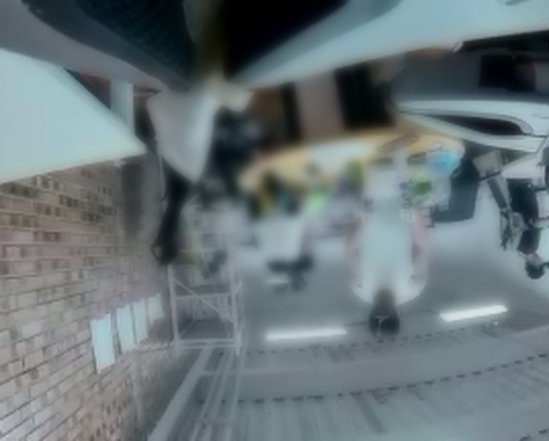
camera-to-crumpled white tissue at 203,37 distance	0.10m
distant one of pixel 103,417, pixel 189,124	Pixel 103,417
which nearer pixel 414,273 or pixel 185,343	Pixel 414,273
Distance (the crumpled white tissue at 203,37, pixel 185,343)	2.95m
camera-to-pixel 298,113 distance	1.55m
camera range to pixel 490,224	4.66m
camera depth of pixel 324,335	4.45m
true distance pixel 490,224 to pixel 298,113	4.62m
